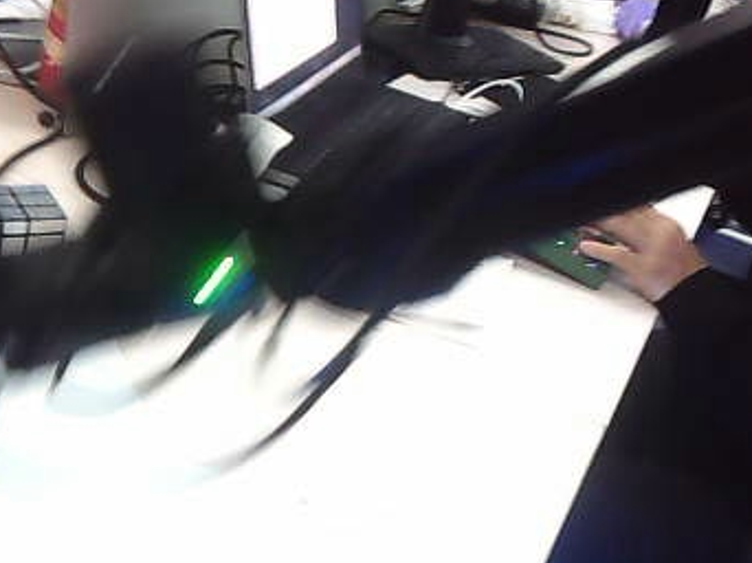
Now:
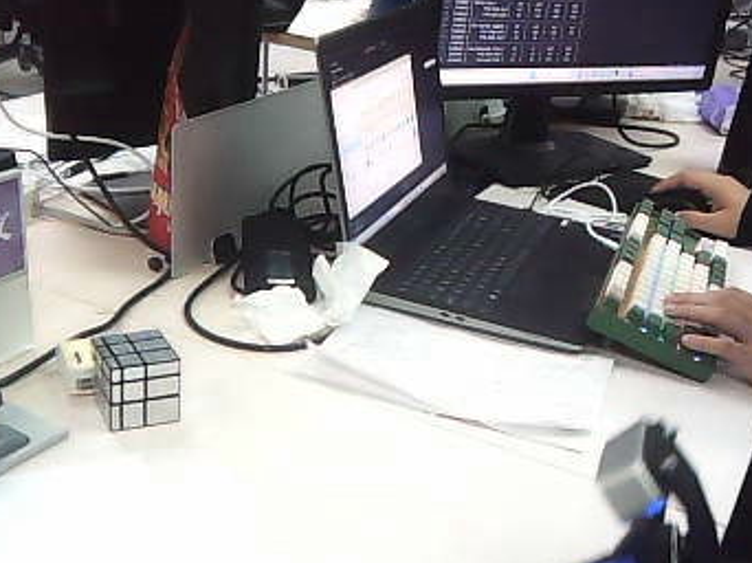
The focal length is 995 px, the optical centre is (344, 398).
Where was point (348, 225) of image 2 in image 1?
[254, 97]
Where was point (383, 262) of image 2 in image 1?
[287, 138]
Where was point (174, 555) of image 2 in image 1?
[52, 419]
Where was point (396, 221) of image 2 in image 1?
[305, 99]
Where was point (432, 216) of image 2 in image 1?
[342, 99]
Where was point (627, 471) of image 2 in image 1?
moved
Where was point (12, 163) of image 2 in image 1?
out of view
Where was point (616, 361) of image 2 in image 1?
[514, 261]
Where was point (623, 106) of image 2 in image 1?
[541, 9]
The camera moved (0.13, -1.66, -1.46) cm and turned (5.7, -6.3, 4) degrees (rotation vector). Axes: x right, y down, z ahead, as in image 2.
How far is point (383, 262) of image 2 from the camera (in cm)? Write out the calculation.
Match in image 1: (287, 138)
Lens distortion: small
Without the rotation = (287, 138) rotated by (-5.7, 6.3, -4) degrees = (382, 242)
Parallax in y = 242 − 262 = -20 px
Pixels from centre = 242 − 398 = -156 px
Depth = (focal length × move down − pixels from centre × move ahead) / parallax = (995 × (-1.66) − (-156) × (-1.46)) / (-20) = (-1651.7 − 227.76) / (-20) = -1879.46 / (-20) = 94.0 cm
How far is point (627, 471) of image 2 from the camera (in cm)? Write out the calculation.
Match in image 1: it moved, so can't triangulate
Depth by eye ≈ 44.1 cm
